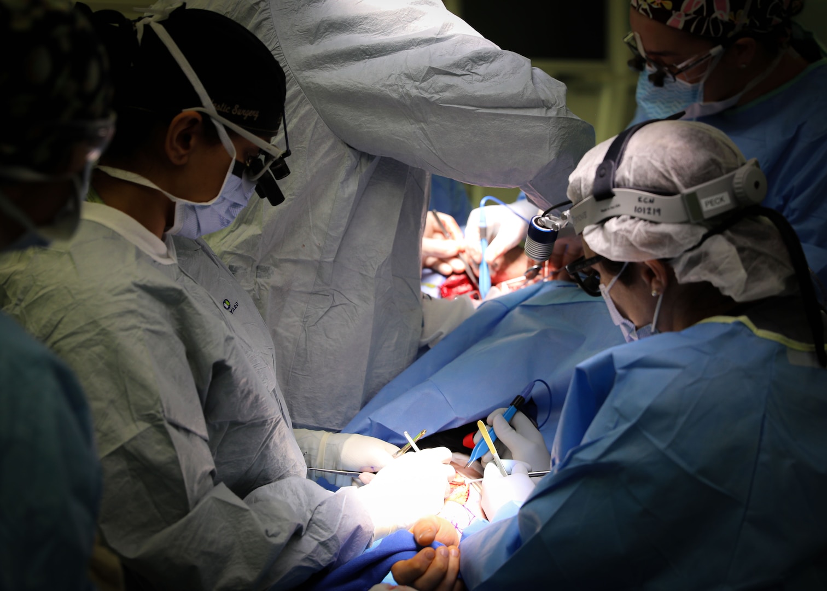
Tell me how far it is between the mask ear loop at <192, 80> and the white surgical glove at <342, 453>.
Approx. 49.7 cm
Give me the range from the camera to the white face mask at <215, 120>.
Approx. 85.9 cm
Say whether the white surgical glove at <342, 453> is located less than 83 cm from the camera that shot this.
Nope
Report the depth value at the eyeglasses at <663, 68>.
Approx. 114.9 cm
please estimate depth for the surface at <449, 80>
Approx. 106.5 cm
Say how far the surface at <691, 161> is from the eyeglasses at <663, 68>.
Approx. 39.2 cm
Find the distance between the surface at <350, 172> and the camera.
Approx. 113.9 cm
